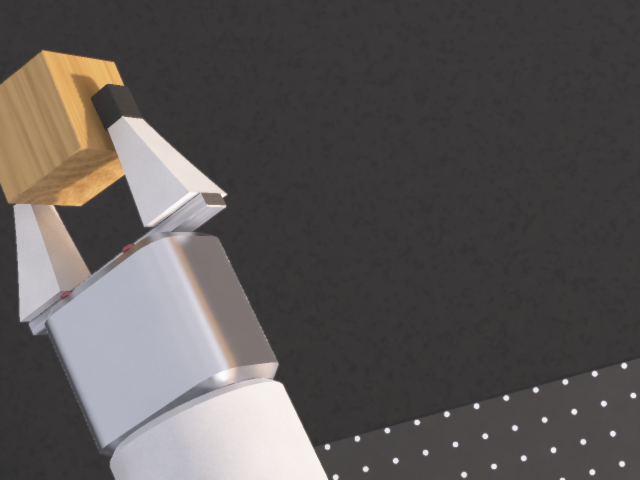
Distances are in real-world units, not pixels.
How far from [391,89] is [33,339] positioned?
0.470 meters

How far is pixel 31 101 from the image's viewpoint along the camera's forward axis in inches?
21.18

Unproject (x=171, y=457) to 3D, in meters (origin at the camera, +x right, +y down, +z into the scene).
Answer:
(-0.050, 0.073, 0.488)

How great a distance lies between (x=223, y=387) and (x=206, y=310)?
1.09 inches

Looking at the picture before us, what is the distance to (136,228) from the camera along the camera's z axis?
1549mm

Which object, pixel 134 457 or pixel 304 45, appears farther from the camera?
pixel 304 45

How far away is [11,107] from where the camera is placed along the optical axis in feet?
1.783

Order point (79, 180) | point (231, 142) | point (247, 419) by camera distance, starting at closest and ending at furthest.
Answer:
point (247, 419)
point (79, 180)
point (231, 142)

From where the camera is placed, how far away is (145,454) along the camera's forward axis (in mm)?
492

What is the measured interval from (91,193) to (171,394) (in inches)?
4.24

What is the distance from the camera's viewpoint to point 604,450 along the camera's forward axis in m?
0.907

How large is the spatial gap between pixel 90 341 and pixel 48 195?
0.067 m

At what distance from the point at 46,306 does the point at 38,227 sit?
30 mm

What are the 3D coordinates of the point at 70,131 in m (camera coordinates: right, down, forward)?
(-0.091, -0.040, 0.528)

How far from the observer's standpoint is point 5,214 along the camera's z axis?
1551 mm

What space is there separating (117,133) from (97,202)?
1032mm

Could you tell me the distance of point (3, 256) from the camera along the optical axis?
154.4 cm

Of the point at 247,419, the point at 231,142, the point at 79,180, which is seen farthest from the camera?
the point at 231,142

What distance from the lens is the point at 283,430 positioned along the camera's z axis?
0.501m

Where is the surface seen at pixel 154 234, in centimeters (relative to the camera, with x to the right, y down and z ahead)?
(-5.9, -0.2, 51.4)

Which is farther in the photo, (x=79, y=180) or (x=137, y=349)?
(x=79, y=180)

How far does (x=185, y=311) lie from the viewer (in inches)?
19.75

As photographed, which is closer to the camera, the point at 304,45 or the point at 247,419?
the point at 247,419
